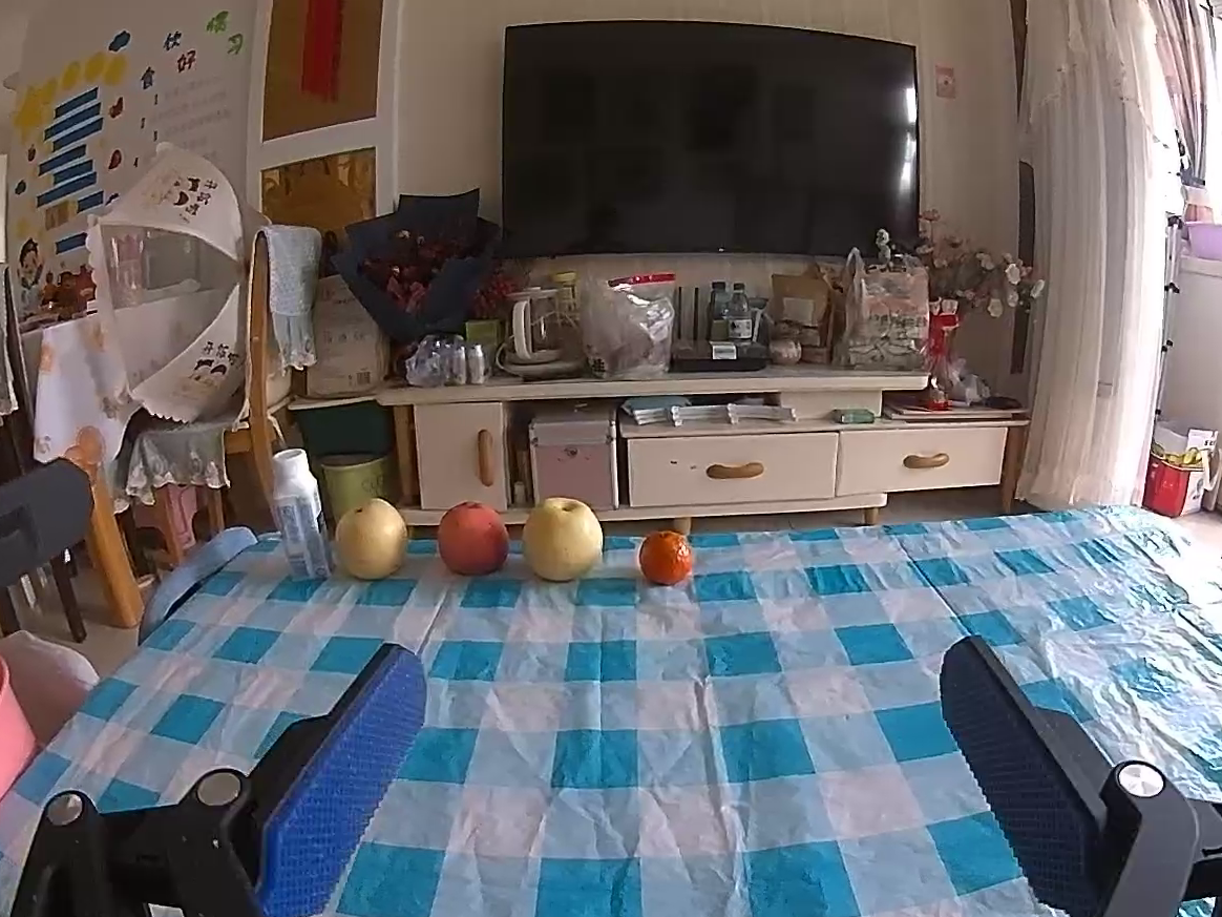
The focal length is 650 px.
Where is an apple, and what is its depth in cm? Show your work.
Pixel: (564, 534)
Edges: (562, 498), (562, 581)
Size in the image = 581 − 498 = 83 px
Actual size ≈ 8.1 cm
Depth = focal length × actual size ÷ size in the image = 650 × 8.1 ÷ 83 = 63.4 cm
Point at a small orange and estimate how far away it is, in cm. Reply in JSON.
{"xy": [662, 558], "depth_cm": 61.0}
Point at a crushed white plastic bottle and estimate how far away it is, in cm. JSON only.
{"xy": [301, 528], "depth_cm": 58.4}
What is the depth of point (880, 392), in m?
1.713
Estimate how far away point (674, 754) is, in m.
0.396
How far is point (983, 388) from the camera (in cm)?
179.0
